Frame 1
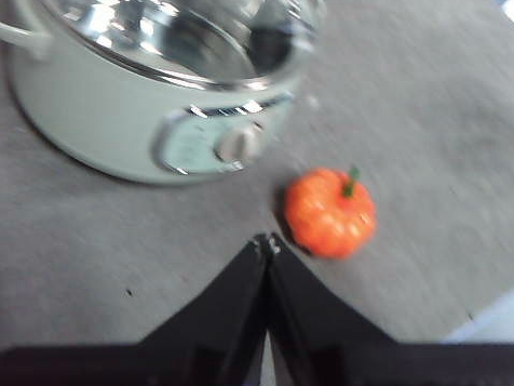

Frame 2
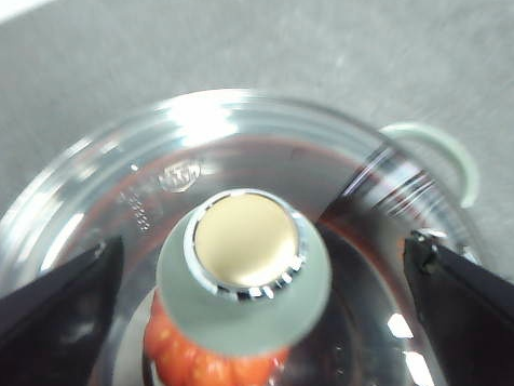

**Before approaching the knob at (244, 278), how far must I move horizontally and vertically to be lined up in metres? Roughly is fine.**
0.01m left and 0.04m down, roughly.

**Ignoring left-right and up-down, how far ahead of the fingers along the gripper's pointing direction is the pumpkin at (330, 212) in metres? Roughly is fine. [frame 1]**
0.27m ahead.

